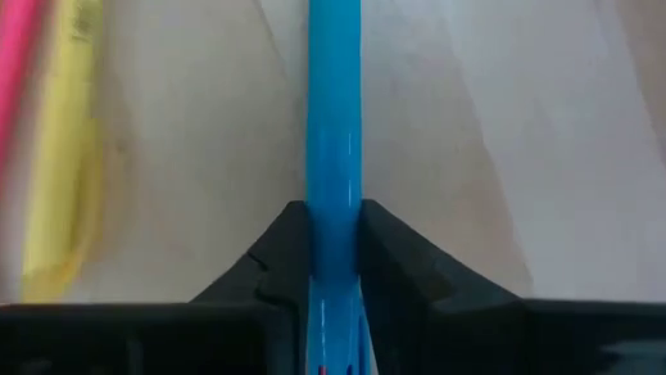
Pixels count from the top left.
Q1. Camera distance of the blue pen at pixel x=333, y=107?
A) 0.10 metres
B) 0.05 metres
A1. A) 0.10 metres

